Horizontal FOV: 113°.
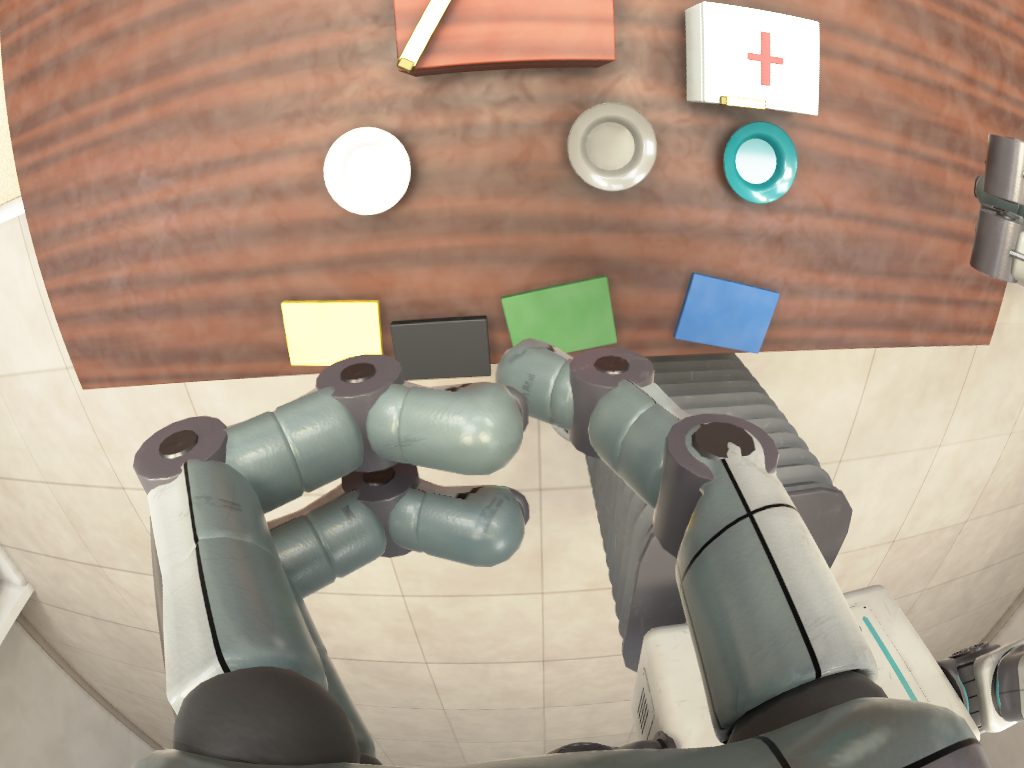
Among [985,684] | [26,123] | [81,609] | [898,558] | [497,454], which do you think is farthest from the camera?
[81,609]

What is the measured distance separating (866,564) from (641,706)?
2371 millimetres

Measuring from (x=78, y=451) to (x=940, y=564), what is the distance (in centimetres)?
453.0

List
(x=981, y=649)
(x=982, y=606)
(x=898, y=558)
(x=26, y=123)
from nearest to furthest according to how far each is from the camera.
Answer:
(x=981, y=649) < (x=26, y=123) < (x=898, y=558) < (x=982, y=606)

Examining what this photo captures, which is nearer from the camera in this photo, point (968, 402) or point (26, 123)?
point (26, 123)

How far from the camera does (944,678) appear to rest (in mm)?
373

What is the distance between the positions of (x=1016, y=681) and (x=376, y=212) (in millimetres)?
876

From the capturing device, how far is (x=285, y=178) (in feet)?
1.776

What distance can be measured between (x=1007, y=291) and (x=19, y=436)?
14.290 ft

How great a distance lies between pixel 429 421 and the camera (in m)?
0.082

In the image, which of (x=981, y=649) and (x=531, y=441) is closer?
(x=981, y=649)

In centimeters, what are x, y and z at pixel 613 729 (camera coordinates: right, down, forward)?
(68.0, 231.6, 291.7)

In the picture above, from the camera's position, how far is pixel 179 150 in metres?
0.511

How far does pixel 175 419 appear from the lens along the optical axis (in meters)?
1.621

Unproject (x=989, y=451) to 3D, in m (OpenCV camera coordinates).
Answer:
(2.359, 0.333, 1.792)

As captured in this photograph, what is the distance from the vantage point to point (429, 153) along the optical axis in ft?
1.757

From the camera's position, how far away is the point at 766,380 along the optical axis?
1.570 meters

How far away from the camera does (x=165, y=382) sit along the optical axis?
0.676m

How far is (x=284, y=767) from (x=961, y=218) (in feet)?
2.996

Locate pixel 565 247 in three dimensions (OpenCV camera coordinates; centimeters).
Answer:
(6.3, -16.0, 59.4)

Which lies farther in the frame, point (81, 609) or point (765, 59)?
point (81, 609)

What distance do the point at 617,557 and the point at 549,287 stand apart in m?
0.464

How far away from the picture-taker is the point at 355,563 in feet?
0.306
